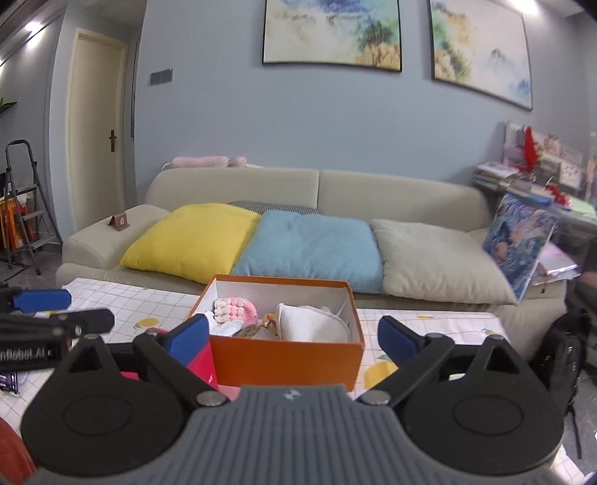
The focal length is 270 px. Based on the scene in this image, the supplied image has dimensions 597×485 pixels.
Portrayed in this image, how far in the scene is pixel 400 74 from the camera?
123.7 centimetres

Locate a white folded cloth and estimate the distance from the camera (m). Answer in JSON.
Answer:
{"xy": [313, 323], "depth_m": 0.480}

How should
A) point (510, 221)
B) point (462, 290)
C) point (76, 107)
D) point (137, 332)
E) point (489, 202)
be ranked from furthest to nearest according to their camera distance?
point (76, 107), point (489, 202), point (510, 221), point (462, 290), point (137, 332)

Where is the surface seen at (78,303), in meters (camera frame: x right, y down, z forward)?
(-0.608, 0.148, 0.605)

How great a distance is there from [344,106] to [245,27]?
2.517ft

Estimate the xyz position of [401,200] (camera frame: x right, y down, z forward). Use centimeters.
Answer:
(52.6, -24.9, 129.6)

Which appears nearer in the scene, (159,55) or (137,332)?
(137,332)

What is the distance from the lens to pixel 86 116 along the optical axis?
1.889 meters

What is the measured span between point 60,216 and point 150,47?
158.9 centimetres

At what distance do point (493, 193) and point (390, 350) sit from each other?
1641mm

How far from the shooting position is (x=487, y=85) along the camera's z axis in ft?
3.745

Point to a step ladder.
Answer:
(33,215)

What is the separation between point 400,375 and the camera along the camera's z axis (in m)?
0.064

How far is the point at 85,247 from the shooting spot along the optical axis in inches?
33.75

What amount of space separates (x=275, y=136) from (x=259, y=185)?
0.313 m

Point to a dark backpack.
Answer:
(560,358)

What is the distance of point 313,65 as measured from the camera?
127.8 centimetres

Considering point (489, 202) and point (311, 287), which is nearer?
point (311, 287)

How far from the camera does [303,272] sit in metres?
0.720

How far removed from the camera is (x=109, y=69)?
77.42 inches
